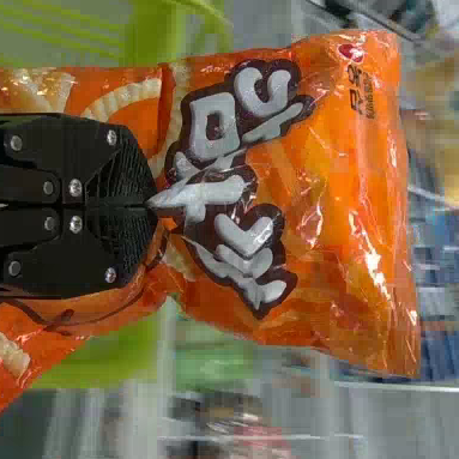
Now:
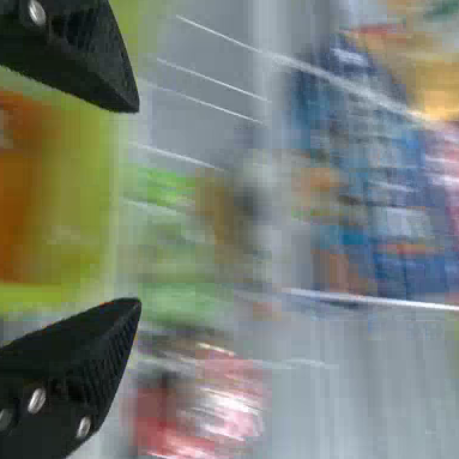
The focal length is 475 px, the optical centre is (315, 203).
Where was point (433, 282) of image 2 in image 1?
out of view
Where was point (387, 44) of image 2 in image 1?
[418, 131]
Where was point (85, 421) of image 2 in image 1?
on the gripper
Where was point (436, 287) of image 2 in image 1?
out of view
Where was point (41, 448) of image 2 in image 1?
on the gripper
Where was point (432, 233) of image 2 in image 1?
out of view
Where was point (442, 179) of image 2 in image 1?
out of view
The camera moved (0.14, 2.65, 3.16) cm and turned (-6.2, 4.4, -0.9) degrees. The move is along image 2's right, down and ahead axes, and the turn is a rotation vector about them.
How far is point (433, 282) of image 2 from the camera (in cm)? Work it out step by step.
Match in image 1: out of view, so can't triangulate
Depth by eye ≈ 39.9 cm
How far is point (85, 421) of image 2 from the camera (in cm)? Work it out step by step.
Match in image 1: it moves with the camera, so can't triangulate
Depth by eye ≈ 13.4 cm
